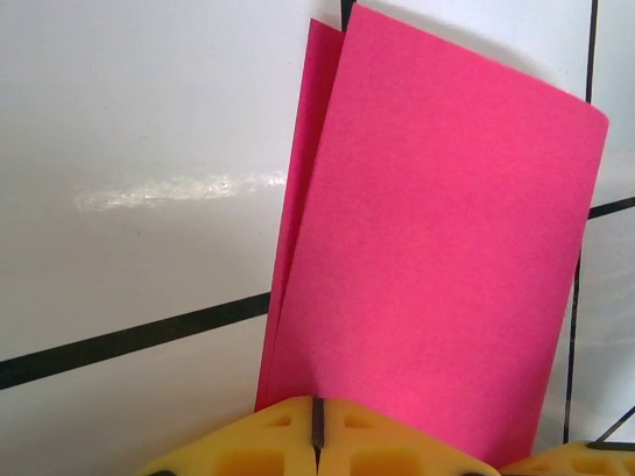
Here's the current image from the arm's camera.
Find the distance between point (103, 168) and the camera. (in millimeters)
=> About 66 mm from the camera.
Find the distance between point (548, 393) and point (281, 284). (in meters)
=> Just about 0.122 m.
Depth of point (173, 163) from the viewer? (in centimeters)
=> I'd say 7.1 cm.
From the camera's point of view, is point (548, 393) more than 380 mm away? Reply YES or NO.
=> NO
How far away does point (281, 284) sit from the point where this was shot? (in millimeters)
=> It's about 86 mm away.
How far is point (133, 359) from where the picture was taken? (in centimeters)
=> 7.1 cm.
